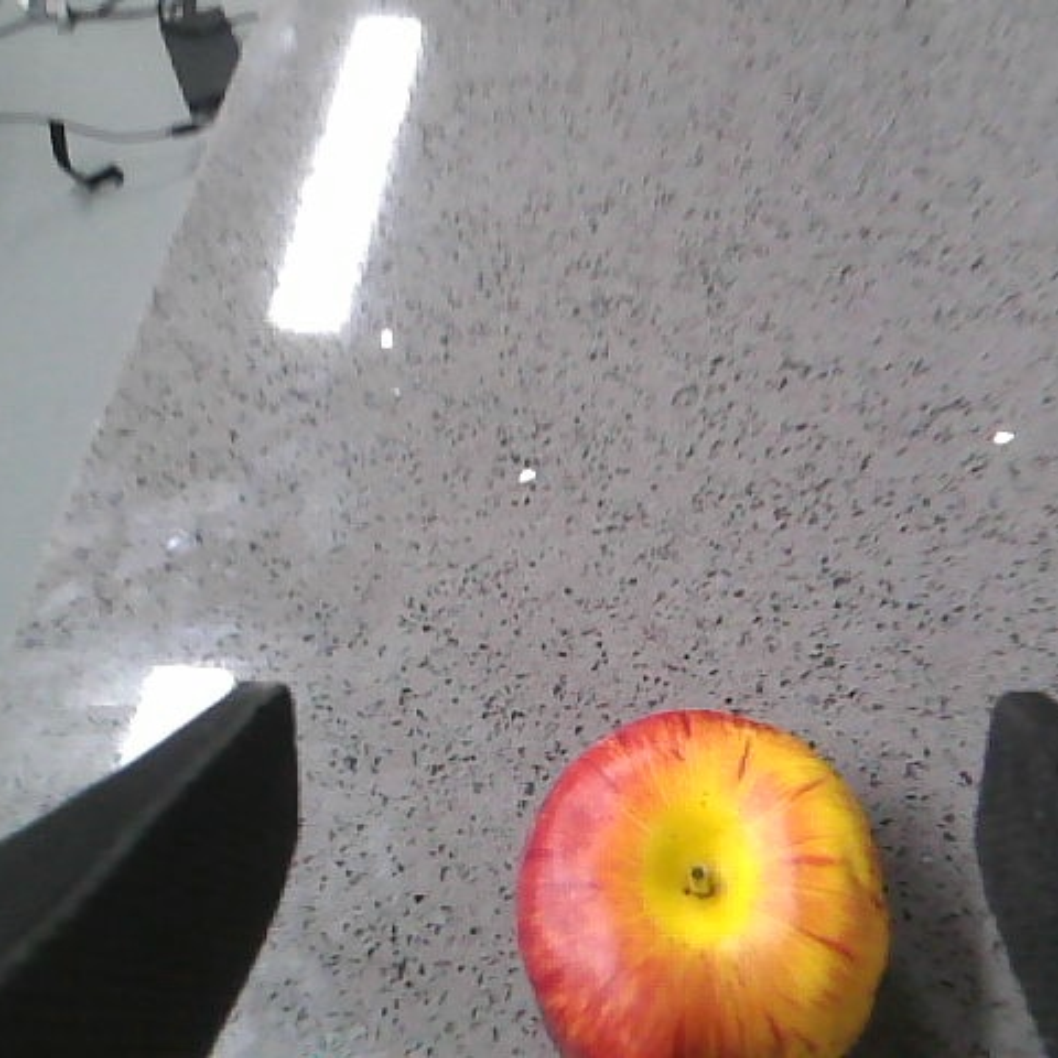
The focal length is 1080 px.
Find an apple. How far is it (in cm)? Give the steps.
Pixel: (706, 920)
Endpoints: (519, 883), (882, 883)
Apparent size = 882 - 519 = 363 px
True size ≈ 6.5 cm
Distance = focal length * true size / apparent size = 1080 * 6.5 / 363 = 19.3 cm
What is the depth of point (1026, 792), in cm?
10.2
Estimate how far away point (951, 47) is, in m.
0.39
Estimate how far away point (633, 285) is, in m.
0.34
